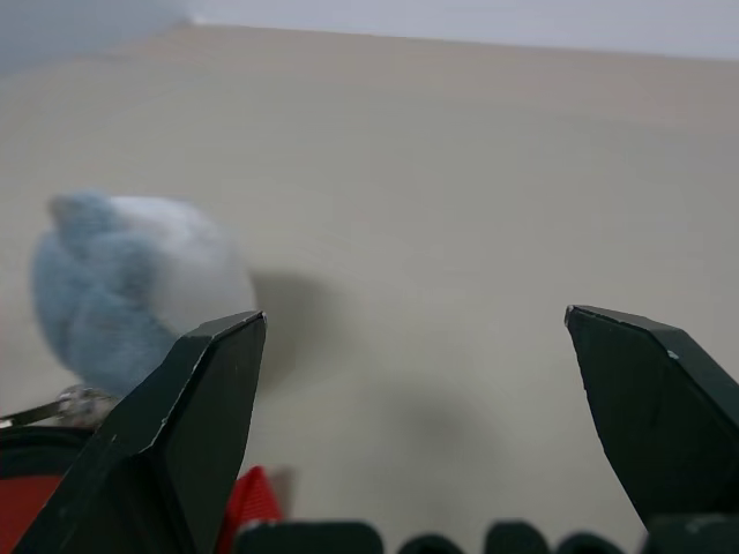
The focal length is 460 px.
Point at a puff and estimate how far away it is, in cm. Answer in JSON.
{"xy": [126, 289], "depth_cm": 12.6}
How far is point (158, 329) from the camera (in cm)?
13.6
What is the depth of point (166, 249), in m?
0.137
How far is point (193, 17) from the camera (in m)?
0.782
